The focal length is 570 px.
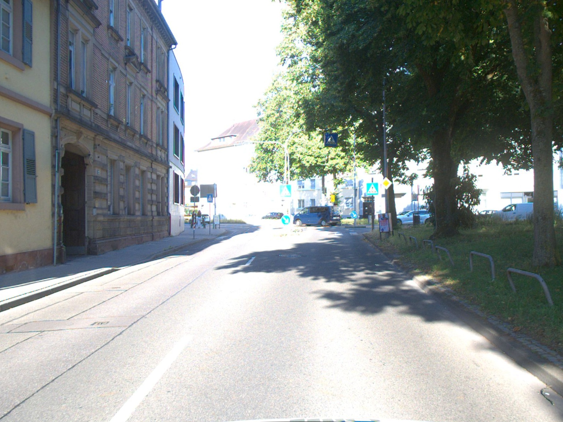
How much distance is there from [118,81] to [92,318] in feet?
56.5

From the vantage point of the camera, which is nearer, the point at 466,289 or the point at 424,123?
the point at 466,289

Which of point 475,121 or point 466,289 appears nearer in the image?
point 466,289

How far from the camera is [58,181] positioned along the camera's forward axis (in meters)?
17.0

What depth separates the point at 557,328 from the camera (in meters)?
6.51

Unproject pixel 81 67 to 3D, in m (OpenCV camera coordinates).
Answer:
(-6.71, -4.59, 19.30)

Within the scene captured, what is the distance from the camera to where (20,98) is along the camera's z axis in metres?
14.9

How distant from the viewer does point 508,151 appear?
20.6m

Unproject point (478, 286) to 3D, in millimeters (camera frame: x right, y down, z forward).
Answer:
(3469, 1278, 9914)

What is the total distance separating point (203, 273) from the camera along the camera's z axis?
1418cm

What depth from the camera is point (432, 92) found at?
21.9m

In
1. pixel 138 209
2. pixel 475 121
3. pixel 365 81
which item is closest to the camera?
pixel 475 121

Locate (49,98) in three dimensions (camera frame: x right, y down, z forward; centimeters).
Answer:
(-676, -313, 1686)

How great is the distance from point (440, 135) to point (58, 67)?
44.1 feet

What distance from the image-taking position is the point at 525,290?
8.83 meters

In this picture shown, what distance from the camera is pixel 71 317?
8837 millimetres

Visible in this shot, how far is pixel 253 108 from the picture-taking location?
7004 centimetres

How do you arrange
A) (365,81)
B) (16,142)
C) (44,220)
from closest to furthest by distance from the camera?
1. (16,142)
2. (44,220)
3. (365,81)

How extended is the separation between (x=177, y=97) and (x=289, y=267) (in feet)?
89.3

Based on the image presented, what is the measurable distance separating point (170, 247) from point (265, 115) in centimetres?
4557

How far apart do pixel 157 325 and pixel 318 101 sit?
24.7 meters

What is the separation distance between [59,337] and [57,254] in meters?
10.3

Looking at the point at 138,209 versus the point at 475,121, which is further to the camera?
the point at 138,209
